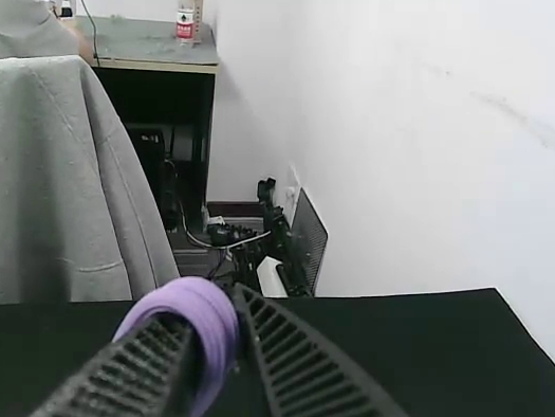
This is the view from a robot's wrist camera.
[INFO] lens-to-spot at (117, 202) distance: 759 mm.
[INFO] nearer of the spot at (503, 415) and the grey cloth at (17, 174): The spot at (503, 415).
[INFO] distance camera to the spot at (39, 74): 645 mm.
